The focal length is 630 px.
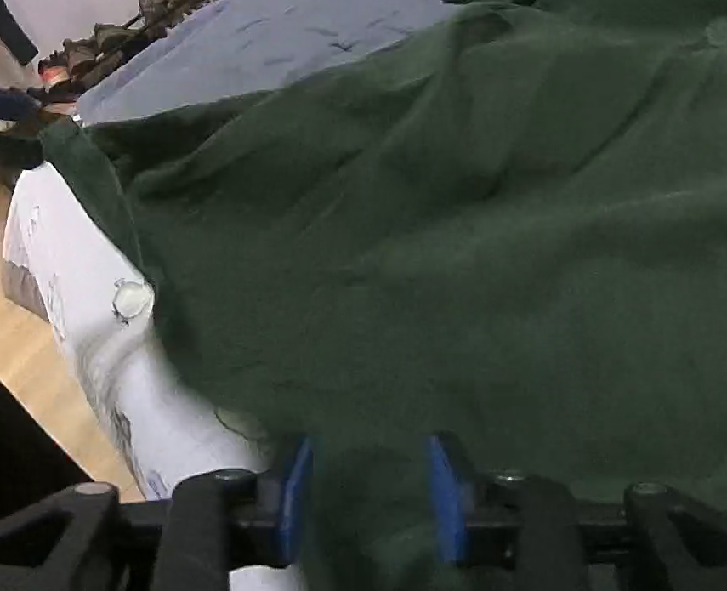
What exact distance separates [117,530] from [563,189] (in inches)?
9.85

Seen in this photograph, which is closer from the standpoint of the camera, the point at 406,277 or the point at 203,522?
the point at 203,522

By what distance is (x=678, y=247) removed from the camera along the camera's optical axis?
0.23m

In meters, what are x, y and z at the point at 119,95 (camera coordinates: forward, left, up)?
(0.621, 0.266, 0.217)

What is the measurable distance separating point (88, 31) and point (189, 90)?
1926mm

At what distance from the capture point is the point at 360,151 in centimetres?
32.1

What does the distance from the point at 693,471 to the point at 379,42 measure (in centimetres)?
38.8

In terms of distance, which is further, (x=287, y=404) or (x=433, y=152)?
(x=433, y=152)

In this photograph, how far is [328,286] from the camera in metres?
0.27

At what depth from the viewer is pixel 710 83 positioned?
280 mm

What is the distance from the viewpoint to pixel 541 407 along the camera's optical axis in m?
0.22

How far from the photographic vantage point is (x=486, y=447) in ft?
0.71

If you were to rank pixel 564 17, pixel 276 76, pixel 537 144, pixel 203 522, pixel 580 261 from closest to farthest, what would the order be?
pixel 203 522
pixel 580 261
pixel 537 144
pixel 564 17
pixel 276 76

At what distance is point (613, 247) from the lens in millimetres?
245

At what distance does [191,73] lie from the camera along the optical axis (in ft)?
1.85

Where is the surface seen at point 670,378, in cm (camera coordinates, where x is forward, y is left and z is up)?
(20.4, -11.0, -3.0)

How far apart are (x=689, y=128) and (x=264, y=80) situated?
1.113 feet

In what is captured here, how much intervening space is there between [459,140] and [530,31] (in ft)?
0.33

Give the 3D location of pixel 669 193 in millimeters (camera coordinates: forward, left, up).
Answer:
(252, -136, 45)

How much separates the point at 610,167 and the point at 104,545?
0.27 meters

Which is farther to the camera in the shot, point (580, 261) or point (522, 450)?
point (580, 261)

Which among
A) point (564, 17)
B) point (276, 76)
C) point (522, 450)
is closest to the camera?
point (522, 450)

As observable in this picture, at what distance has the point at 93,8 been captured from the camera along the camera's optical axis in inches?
79.27
